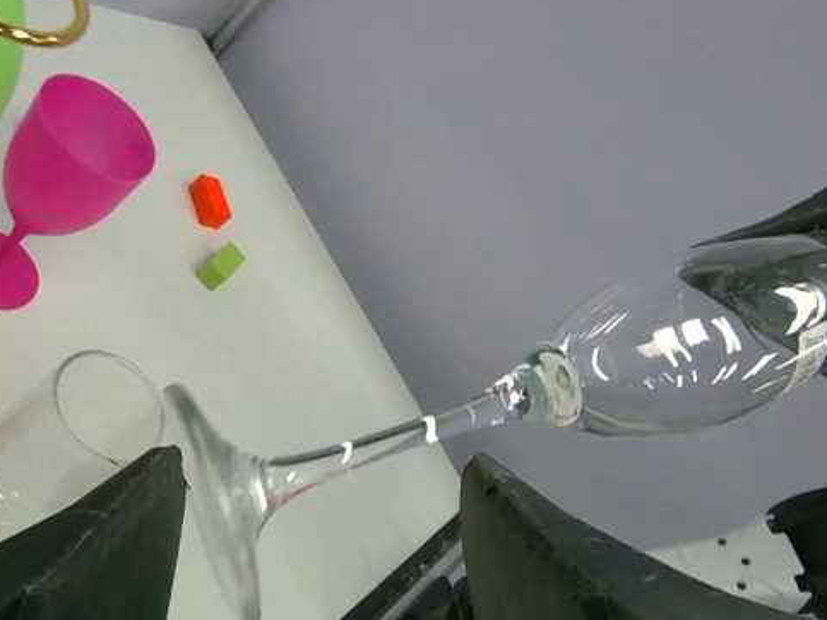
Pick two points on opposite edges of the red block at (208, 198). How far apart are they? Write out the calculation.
Physical span: about 5.9 cm
Opposite edges: (202, 174), (217, 229)
Span in the image = sqrt((217 - 202)^2 + (229 - 174)^2) = 57 px
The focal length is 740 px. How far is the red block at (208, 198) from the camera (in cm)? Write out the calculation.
Distance = focal length * physical span / span in the image = 740 * 5.9 / 57 = 76.6 cm
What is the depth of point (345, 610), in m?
0.66
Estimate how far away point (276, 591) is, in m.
0.61
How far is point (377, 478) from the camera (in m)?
0.78
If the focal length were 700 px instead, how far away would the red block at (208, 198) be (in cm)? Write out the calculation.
Distance = focal length * physical span / span in the image = 700 * 5.9 / 57 = 72.5 cm
